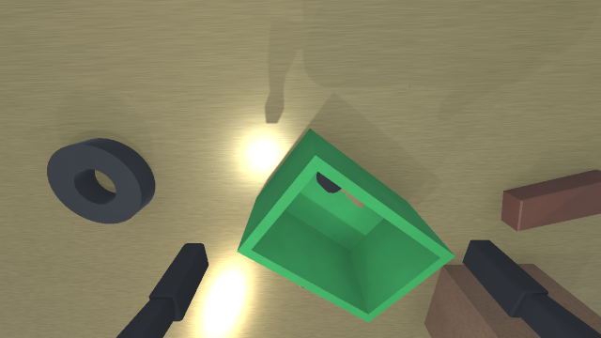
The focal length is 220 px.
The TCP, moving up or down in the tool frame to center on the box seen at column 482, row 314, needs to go 0.118 meters down.
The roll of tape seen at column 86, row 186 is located 0.219 meters from the end effector's fingertips.
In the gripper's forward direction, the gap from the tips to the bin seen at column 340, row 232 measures 0.103 meters.
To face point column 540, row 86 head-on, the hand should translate 0.168 meters to the right and 0.059 meters up.
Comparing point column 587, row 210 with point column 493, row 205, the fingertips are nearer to point column 493, row 205.
